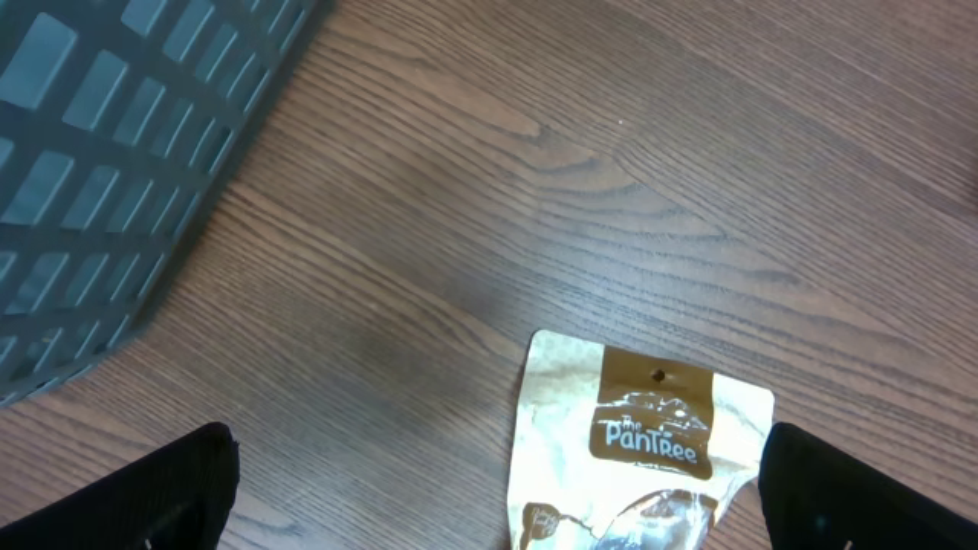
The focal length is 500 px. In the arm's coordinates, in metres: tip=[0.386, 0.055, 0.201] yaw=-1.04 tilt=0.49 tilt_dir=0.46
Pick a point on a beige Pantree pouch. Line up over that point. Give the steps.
Beige Pantree pouch: pixel (644, 428)
Spot straight below the gripper: (473, 342)
Error right in the picture ≈ 0.097 m
Error up in the picture ≈ -0.046 m
Picture right, in the arm's axes = (cos(yaw), sin(yaw)) = (cos(-1.04), sin(-1.04)) = (0.506, -0.862)
Picture up, in the arm's axes = (-sin(yaw), cos(yaw)) = (0.862, 0.506)
Move = error right × picture right + error up × picture up = 0.097 × (0.506, -0.862) + (-0.046) × (0.862, 0.506) = (0.009, -0.107) m
New position = tip + move = (0.386, 0.055) + (0.009, -0.107) = (0.395, -0.052) m
Distance to move = √(0.009² + (-0.107)²) = 0.107 m
Lined up to begin with (within 0.02 m)? 0.107 ≥ 0.02, so no
